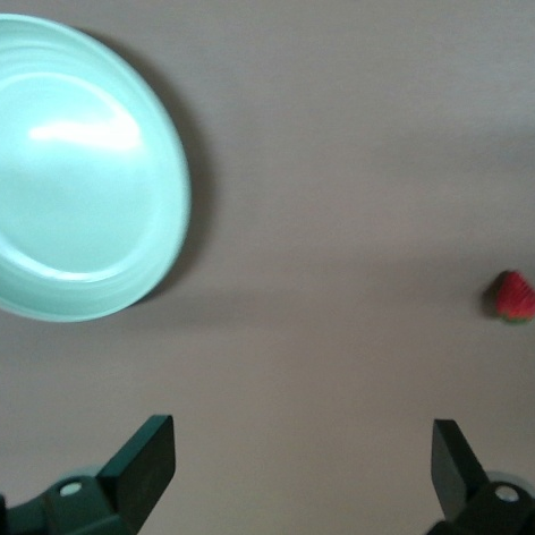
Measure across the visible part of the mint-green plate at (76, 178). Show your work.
Physical span ≈ 19.3 cm
Edge pixels: (77, 32), (77, 320)
Apparent span = 320 − 32 = 288 px
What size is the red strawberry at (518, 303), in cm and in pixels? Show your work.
Physical span ≈ 3.1 cm
Edge pixels: (501, 286), (532, 317)
Apparent span = √((532 − 501)² + (317 − 286)²) = 44 px
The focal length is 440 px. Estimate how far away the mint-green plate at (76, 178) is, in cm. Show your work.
Distance from the camera = focal length × physical span ÷ apparent span = 440 × 19.3 ÷ 288 = 29.5 cm
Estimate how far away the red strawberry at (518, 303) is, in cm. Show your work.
Distance from the camera = focal length × physical span ÷ apparent span = 440 × 3.1 ÷ 44 = 31.0 cm
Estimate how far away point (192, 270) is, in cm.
33.3
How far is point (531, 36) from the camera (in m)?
0.279
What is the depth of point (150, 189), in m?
0.306
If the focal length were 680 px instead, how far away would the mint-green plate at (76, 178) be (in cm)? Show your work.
Distance from the camera = focal length × physical span ÷ apparent span = 680 × 19.3 ÷ 288 = 45.6 cm
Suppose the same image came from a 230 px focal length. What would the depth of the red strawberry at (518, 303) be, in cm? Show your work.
Distance from the camera = focal length × physical span ÷ apparent span = 230 × 3.1 ÷ 44 = 16.2 cm
